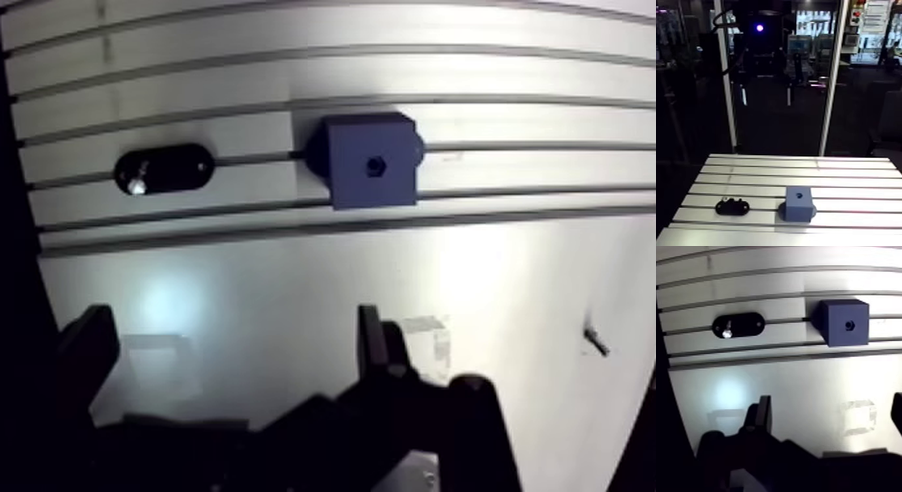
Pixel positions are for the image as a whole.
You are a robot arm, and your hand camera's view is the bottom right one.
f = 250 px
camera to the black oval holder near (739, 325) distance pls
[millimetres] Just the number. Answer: 472
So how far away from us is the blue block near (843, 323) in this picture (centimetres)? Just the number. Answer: 41.6
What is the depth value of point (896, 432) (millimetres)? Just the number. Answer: 584
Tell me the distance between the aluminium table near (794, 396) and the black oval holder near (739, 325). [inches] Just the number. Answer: 7.5
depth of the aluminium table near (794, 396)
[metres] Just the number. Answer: 0.536
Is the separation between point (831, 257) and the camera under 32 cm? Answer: Nope.
